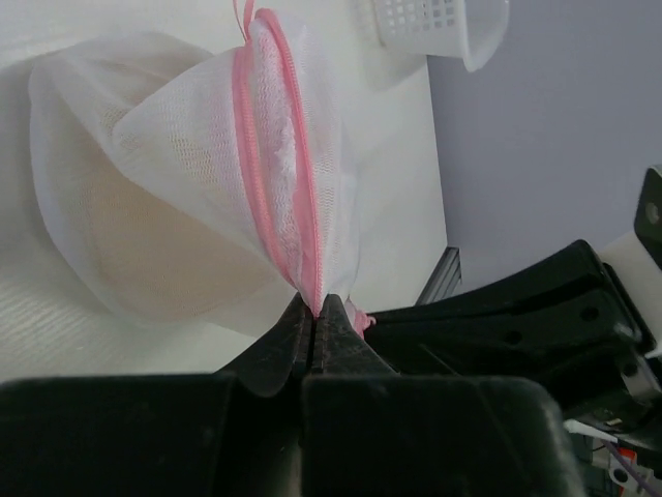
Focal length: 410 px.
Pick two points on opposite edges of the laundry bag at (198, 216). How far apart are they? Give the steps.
True span ≈ 16.9 cm
Edges: (182, 41), (207, 313)
Span in the image = √((207 - 182)² + (313 - 41)²) = 273 px
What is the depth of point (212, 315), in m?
0.27
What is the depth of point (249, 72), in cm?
13.0
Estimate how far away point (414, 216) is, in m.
0.60
